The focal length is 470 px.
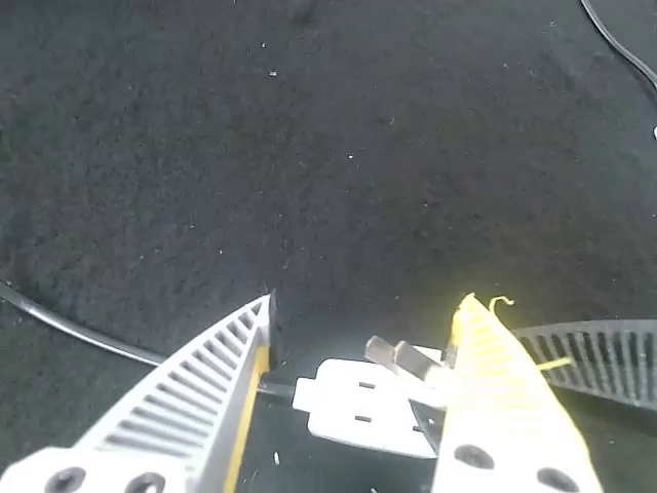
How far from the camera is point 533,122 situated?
0.28 meters

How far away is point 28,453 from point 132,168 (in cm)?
12.7

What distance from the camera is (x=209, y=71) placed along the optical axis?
0.26 meters

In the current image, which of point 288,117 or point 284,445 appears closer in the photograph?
point 284,445

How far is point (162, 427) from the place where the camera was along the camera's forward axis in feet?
0.27

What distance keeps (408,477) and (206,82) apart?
217mm

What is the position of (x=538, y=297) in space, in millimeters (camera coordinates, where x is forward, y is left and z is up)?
(225, -106, -27)

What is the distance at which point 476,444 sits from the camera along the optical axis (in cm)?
7.3

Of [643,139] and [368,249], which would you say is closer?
[368,249]

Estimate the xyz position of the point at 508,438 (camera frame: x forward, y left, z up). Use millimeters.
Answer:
(76, -31, -32)

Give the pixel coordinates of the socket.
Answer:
(359, 408)

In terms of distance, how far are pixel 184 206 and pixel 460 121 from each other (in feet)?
0.54

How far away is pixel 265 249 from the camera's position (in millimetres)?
217

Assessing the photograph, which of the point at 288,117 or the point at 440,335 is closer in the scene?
the point at 440,335

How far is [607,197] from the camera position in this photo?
0.26 metres

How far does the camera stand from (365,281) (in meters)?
0.22

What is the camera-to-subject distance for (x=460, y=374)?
9.1 centimetres

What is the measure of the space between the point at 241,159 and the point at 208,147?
0.02m
